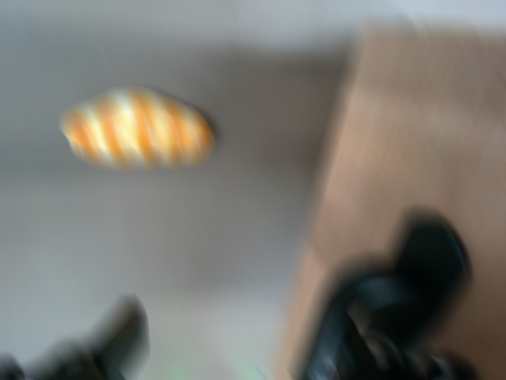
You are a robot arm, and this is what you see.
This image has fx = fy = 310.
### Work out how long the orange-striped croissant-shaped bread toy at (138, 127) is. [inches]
5.4 in

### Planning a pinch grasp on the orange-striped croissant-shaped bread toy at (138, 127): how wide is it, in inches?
2.3 in

